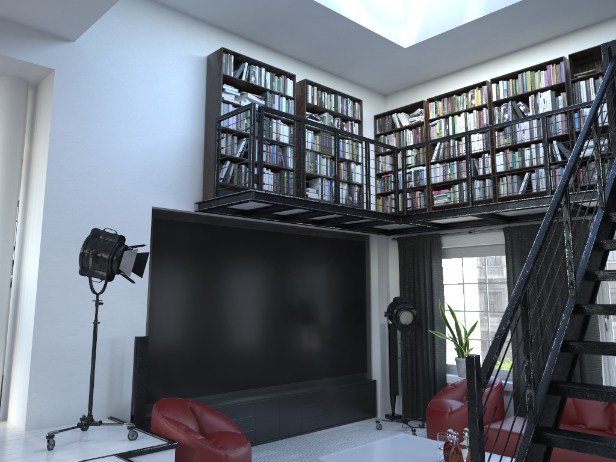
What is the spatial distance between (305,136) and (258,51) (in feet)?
3.79

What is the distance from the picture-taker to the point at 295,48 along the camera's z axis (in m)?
6.43

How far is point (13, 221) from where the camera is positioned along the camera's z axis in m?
4.69

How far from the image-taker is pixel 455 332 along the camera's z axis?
22.4 feet

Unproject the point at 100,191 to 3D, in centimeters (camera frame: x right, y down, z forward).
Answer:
(-187, -16, 481)

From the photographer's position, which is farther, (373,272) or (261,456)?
(373,272)

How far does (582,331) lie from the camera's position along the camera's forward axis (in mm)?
2734

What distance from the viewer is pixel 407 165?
6.35 metres

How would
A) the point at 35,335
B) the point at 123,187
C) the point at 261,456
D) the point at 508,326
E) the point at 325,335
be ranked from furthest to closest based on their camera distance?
the point at 325,335 > the point at 261,456 > the point at 123,187 > the point at 35,335 > the point at 508,326

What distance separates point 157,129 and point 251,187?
1.23 meters

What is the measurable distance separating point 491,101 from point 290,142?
97.9 inches

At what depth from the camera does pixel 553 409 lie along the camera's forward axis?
241 centimetres

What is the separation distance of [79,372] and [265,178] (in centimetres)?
261

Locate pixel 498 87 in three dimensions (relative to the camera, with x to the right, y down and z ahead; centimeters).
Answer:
(226, -145, 631)

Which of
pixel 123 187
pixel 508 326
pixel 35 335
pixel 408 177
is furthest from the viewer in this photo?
pixel 408 177

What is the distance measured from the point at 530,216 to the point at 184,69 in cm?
416

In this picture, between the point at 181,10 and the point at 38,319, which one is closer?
the point at 38,319

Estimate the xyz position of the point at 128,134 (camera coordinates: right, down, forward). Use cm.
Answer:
(-170, -71, 506)

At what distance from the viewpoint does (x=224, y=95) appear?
218 inches

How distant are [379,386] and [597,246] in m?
4.67

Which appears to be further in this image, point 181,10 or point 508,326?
point 181,10

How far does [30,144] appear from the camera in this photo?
16.2 ft

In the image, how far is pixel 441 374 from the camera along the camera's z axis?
21.7 ft
